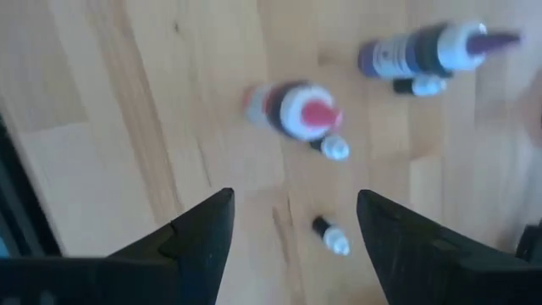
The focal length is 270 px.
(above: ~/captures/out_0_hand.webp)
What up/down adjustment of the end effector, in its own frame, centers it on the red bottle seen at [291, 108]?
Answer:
0.027 m up
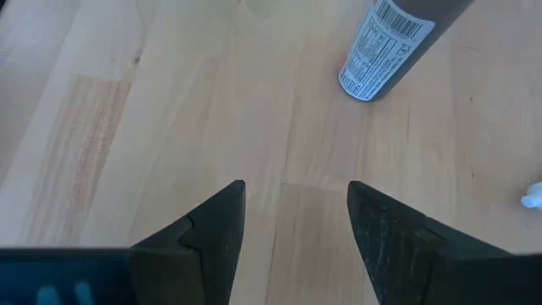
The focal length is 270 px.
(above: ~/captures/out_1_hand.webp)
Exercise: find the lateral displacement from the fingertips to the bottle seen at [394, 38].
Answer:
0.042 m right
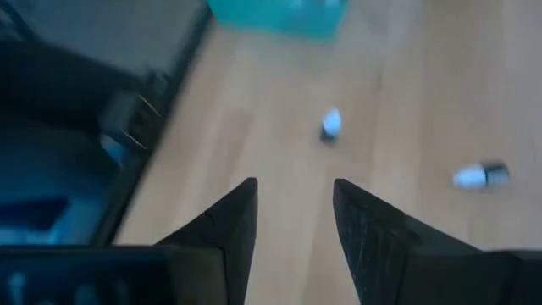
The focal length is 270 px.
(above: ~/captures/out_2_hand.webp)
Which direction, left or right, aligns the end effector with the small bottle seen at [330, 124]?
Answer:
right
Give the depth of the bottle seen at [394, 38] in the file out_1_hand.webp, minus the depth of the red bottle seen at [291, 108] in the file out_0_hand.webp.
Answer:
-0.026 m
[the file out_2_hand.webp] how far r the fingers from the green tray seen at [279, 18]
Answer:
0.292 m
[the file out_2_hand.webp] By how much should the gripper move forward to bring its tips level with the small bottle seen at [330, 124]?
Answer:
0.173 m
